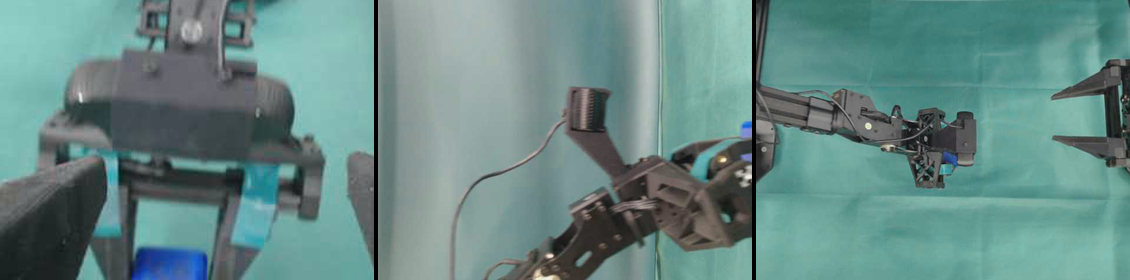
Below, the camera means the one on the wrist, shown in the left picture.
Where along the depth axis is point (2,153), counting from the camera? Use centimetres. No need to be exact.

~52 centimetres

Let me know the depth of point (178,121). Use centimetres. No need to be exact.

~28 centimetres

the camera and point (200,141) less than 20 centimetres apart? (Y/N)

N

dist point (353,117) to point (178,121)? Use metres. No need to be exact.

~0.34 metres

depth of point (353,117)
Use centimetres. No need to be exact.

~59 centimetres

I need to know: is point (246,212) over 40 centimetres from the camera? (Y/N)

N

